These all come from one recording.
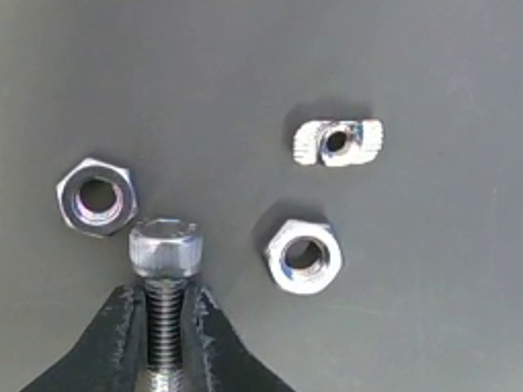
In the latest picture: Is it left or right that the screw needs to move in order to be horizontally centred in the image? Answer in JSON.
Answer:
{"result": "right"}
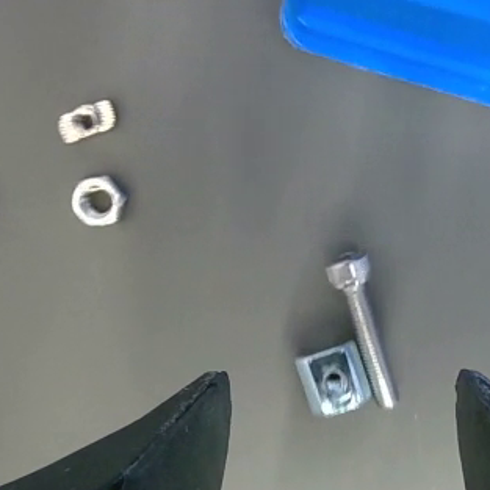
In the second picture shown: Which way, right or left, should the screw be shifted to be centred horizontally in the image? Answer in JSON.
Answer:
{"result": "left"}
